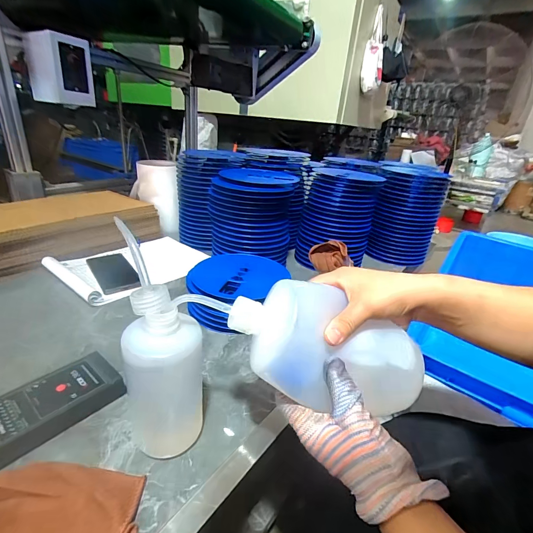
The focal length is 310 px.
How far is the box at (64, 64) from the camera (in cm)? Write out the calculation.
Edge pixels: (58, 32), (58, 104)
Actual size ≈ 18.6 cm
Size in pixels = 104 − 32 = 72 px
Distance = focal length × actual size ÷ size in pixels = 310 × 18.6 ÷ 72 = 80.1 cm
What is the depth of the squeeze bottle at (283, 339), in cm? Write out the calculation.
Edge pixels: (189, 294), (384, 417)
Actual size ≈ 22.2 cm
Size in pixels = √((384 − 189)² + (417 − 294)²) = 231 px
Distance = focal length × actual size ÷ size in pixels = 310 × 22.2 ÷ 231 = 29.8 cm
